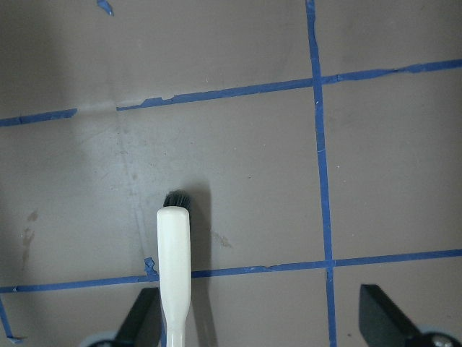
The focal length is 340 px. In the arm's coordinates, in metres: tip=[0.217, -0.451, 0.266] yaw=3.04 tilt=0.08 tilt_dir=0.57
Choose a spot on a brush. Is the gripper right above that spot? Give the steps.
Brush: pixel (174, 267)
Going straight down, the gripper lands at: (256, 183)
Gap right in the picture ≈ -0.100 m
Gap up in the picture ≈ -0.094 m
Picture right, in the arm's axes = (cos(yaw), sin(yaw)) = (cos(3.04), sin(3.04)) = (-0.995, 0.101)
Picture up, in the arm's axes = (-sin(yaw), cos(yaw)) = (-0.101, -0.995)
Move = gap right · picture right + gap up · picture up = -0.100 · (-0.995, 0.101) + (-0.094) · (-0.101, -0.995) = (0.109, 0.083) m
New position = tip + move = (0.217, -0.451) + (0.109, 0.083) = (0.326, -0.368) m
Length of the move = √(0.109² + 0.083²) = 0.137 m
Lined up (within 0.02 m)? 0.137 ≥ 0.02, so no
